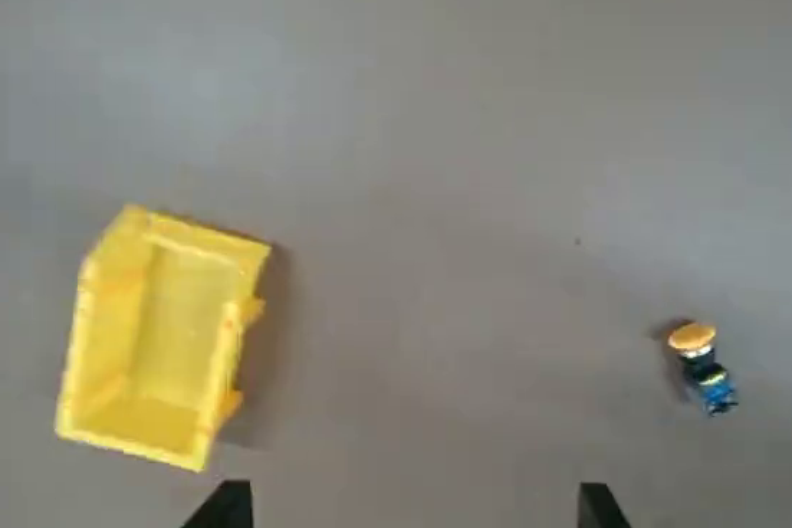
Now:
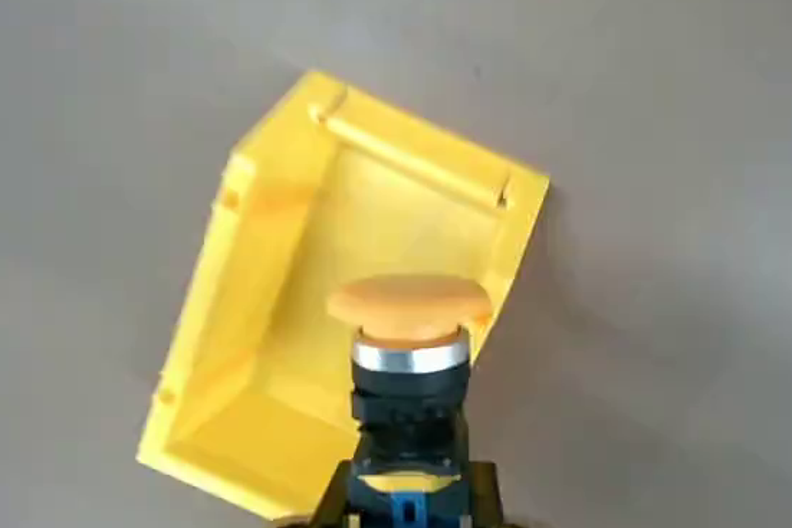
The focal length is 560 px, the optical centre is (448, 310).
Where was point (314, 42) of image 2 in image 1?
[133, 193]
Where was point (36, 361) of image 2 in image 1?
out of view
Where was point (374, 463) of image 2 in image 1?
moved
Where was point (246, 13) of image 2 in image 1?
[92, 181]
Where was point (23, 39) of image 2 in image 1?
out of view
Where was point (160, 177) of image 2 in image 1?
[54, 275]
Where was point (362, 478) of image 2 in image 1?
moved
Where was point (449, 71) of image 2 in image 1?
[210, 201]
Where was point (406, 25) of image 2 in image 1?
[183, 180]
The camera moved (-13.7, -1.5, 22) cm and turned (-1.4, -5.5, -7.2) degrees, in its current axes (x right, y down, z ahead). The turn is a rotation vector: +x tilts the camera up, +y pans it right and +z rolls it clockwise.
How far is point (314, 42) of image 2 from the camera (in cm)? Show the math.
In image 1: (133, 193)
Lens distortion: small
Corrected for the turn = (133, 193) rotated by (1.4, 5.5, 7.2) degrees = (216, 151)
Shift in y = 151 - 42 = 109 px
Pixels from centre = 151 - 310 = -159 px
Depth = (focal length × move down - pixels from centre × move ahead) / shift = (560 × (-1.5) - (-159) × 22) / 109 = (-840 - (-3498)) / 109 = 2658 / 109 = 24.4 cm
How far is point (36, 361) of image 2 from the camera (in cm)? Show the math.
In image 1: out of view, so can't triangulate
Depth ≈ 30.2 cm
